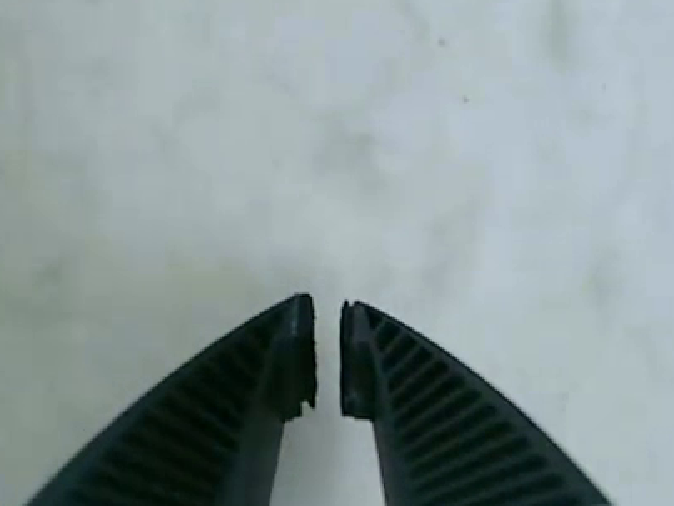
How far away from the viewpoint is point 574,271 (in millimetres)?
135

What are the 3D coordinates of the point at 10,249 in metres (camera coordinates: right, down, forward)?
(-0.058, -0.001, 0.139)

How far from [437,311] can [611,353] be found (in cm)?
3.2

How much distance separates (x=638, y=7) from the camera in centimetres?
13.3

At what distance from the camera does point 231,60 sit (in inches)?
5.46

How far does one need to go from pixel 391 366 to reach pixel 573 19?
0.074 m

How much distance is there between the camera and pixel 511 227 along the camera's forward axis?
13.6 cm

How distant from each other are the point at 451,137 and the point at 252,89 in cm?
3.8

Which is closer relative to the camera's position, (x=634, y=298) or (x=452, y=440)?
(x=452, y=440)

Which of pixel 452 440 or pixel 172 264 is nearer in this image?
pixel 452 440

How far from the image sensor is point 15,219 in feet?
0.455

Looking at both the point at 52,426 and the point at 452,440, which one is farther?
the point at 52,426

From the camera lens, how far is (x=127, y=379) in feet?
0.451

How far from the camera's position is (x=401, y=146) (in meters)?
0.137

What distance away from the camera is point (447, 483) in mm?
92

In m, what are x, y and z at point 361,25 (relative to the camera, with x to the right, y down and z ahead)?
(0.004, -0.042, 0.138)

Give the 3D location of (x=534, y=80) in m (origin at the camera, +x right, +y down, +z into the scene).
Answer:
(0.036, -0.032, 0.136)

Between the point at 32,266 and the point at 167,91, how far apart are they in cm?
4.0

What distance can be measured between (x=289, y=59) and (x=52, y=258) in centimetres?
5.6

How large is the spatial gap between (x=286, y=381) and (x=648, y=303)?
0.067 metres

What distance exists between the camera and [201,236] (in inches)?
5.43
